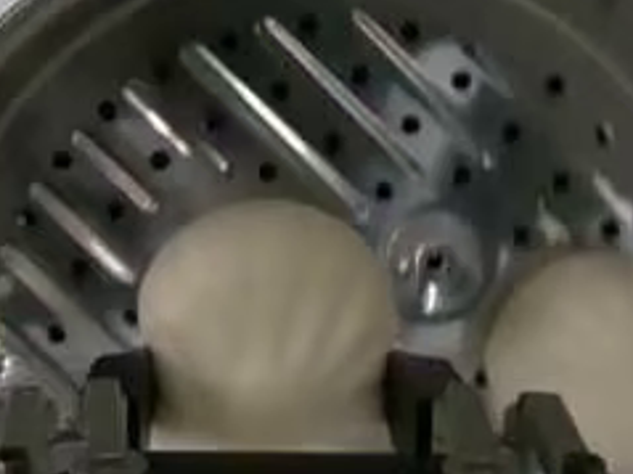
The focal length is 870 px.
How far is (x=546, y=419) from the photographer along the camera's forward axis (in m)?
0.181

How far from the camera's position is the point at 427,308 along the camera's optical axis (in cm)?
31.0

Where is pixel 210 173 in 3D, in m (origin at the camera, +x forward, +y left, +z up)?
(0.295, 0.037, 0.022)

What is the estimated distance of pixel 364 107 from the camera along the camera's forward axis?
29.9cm

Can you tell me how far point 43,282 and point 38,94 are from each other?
2.56 inches

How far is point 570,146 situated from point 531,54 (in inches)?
1.39

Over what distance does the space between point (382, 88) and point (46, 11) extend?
0.121 m

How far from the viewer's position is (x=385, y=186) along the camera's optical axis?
304mm

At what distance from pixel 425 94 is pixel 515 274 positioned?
7.0 cm

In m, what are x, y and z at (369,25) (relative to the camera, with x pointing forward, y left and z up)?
(0.296, -0.018, 0.073)

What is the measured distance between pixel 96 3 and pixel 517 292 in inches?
6.71

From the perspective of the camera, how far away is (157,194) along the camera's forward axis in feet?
0.965

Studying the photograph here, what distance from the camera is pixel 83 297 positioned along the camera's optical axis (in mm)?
297

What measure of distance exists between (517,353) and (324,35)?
12.3 cm

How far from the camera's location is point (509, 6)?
0.300 meters

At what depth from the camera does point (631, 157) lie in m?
0.313

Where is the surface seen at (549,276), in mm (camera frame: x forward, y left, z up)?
(300, -76, -13)

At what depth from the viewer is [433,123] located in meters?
0.303
